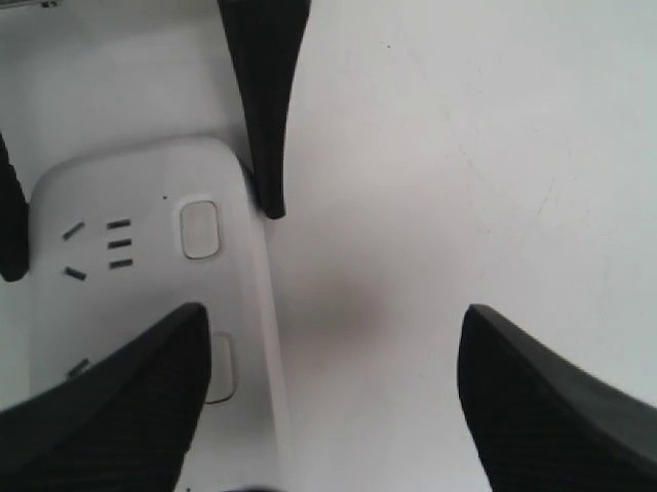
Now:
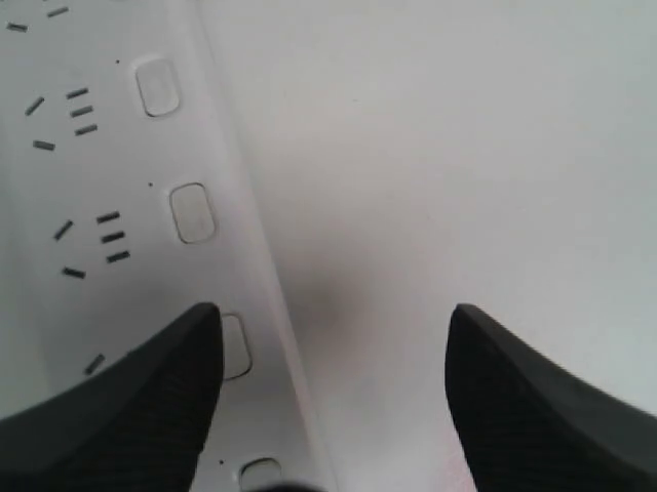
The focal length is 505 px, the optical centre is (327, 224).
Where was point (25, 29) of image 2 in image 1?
[83, 276]
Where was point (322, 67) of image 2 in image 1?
[391, 332]
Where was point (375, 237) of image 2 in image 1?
out of view
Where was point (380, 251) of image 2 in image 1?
out of view
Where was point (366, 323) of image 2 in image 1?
out of view
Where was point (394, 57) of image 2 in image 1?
hidden
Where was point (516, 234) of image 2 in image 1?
out of view
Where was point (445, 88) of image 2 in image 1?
hidden
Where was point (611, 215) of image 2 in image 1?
out of view
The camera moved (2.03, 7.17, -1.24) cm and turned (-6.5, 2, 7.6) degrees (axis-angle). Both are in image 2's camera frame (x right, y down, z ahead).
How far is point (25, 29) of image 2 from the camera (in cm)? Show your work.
Match in image 1: (83, 276)
Lens distortion: small
Without the rotation = (83, 276) rotated by (6.5, -2, -7.6) degrees = (69, 252)
Parallax in y = 252 - 29 = 223 px
Pixels from centre = 252 - 224 = 28 px
Depth = (focal length × move down - pixels from centre × move ahead) / parallax = (505 × 7.17 - 28 × (-1.24)) / 223 = (3620.85 - (-34.72)) / 223 = 3655.57 / 223 = 16.4 cm
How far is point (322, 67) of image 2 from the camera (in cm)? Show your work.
Match in image 1: (391, 332)
Lens distortion: small
Without the rotation = (391, 332) rotated by (6.5, -2, -7.6) degrees = (382, 265)
Parallax in y = 265 - 67 = 198 px
Pixels from centre = 265 - 224 = 41 px
Depth = (focal length × move down - pixels from centre × move ahead) / parallax = (505 × 7.17 - 41 × (-1.24)) / 198 = (3620.85 - (-50.84)) / 198 = 3671.69 / 198 = 18.5 cm
